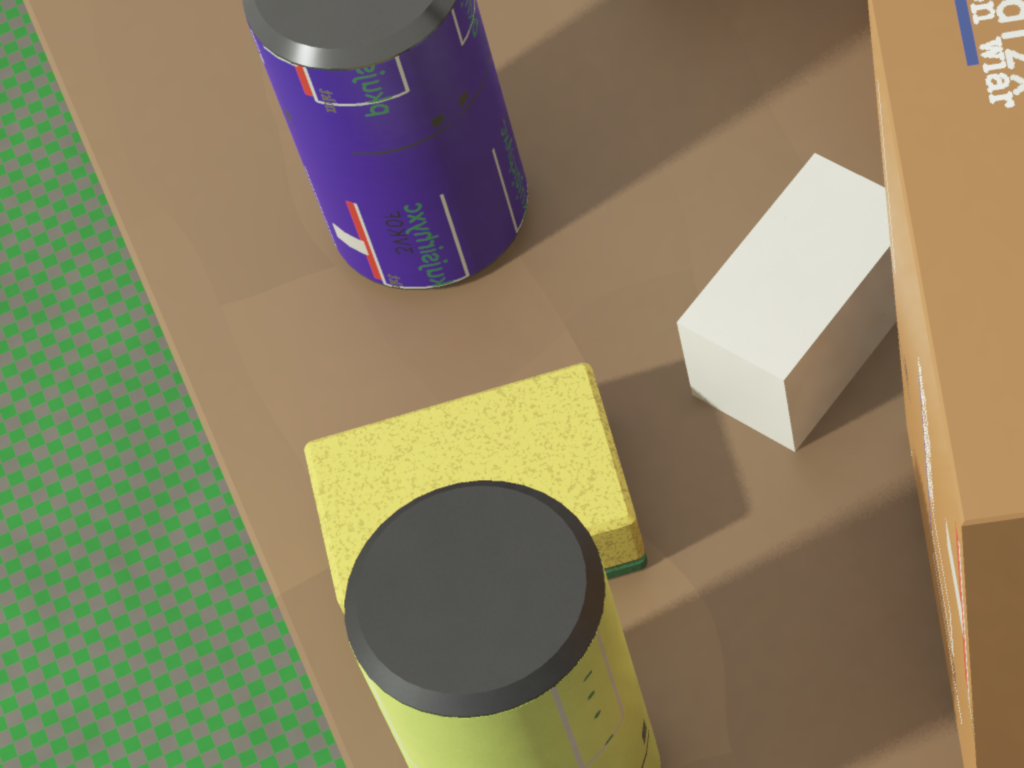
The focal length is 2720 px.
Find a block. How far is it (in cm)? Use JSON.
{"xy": [795, 305], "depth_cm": 79.7}
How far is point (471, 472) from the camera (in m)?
0.80
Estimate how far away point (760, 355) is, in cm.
79.0
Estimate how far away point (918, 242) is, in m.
0.61
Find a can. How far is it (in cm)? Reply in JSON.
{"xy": [495, 635], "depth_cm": 66.4}
